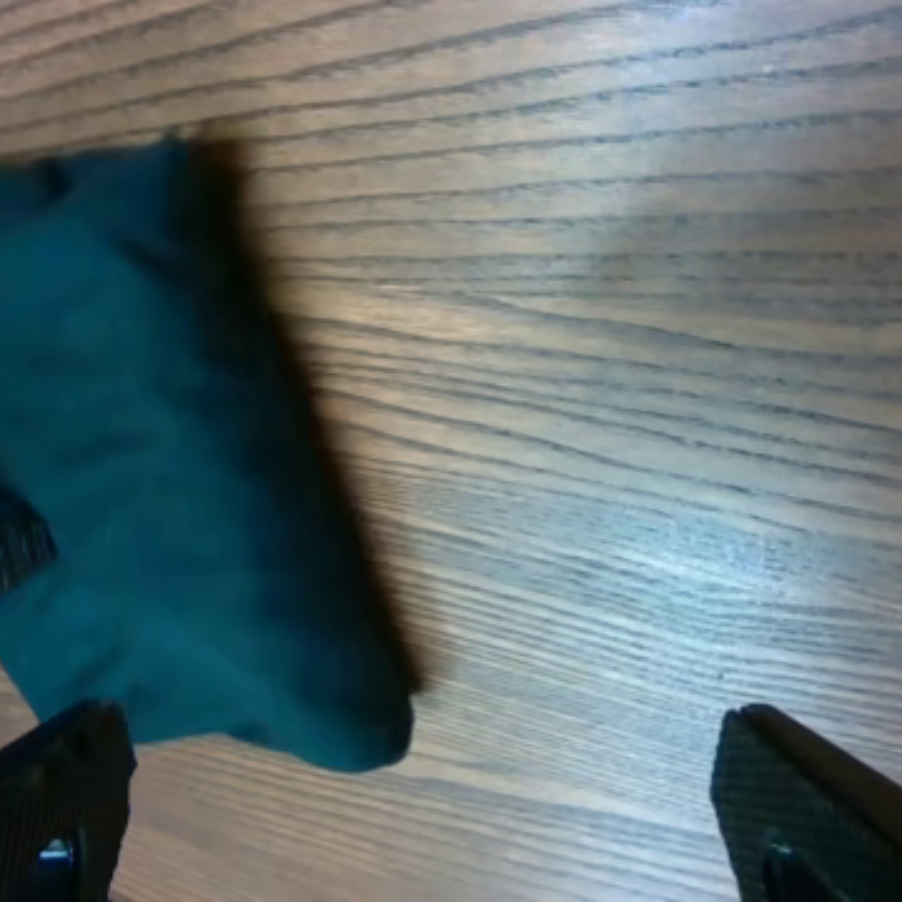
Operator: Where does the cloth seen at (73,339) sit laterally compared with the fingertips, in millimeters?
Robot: 97 to the left
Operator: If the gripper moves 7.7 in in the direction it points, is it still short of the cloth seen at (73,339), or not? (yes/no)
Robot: No
